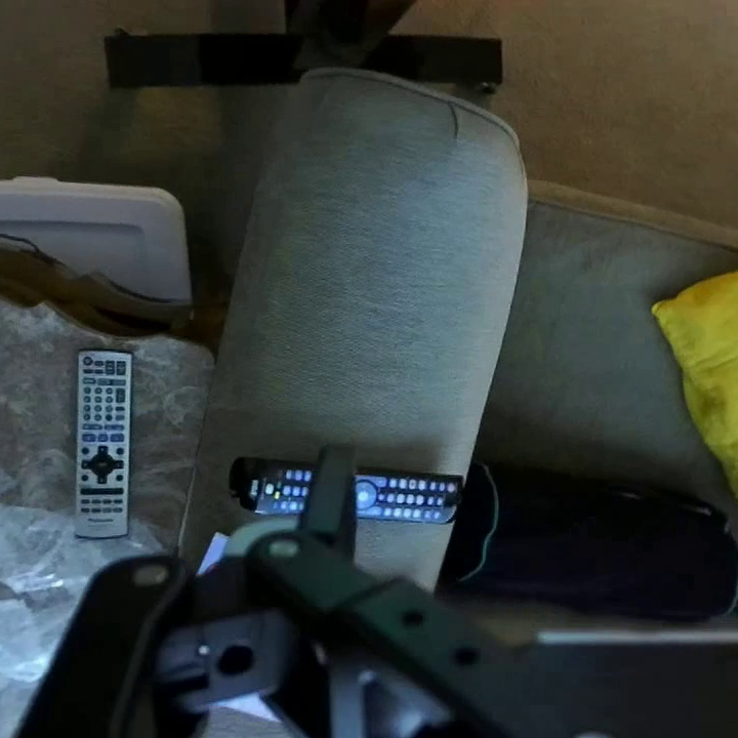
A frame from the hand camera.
the silver remote at column 103, row 447 real width ... 5.2 cm.
est. length of the silver remote at column 103, row 447 ... 19.3 cm.
deeper of the side table at column 165, row 411 and the dark bolster at column 609, row 543 ... The dark bolster.
